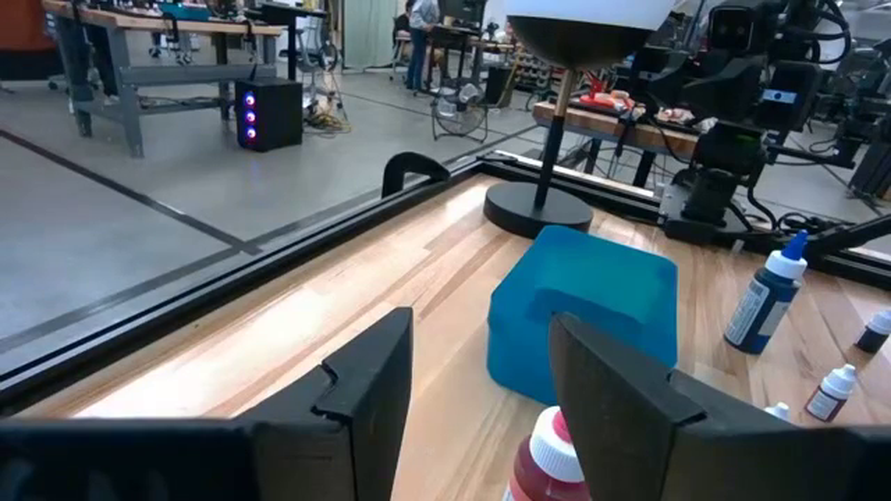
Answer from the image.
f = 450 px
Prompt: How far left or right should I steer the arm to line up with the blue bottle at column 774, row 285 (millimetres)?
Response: 271 mm to the right

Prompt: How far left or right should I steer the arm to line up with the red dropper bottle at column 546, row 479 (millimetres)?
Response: 28 mm to the right

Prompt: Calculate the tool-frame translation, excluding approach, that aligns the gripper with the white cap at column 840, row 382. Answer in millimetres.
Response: 286 mm to the right, 151 mm down

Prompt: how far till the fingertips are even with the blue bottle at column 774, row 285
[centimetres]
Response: 26 cm

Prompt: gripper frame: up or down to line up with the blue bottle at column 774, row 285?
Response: Down

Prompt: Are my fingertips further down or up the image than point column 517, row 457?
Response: Up

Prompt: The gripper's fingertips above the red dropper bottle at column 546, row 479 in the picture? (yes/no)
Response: Yes

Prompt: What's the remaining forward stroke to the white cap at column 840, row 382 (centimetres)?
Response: 19 cm

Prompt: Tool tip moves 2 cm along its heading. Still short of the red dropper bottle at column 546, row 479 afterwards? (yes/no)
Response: Yes

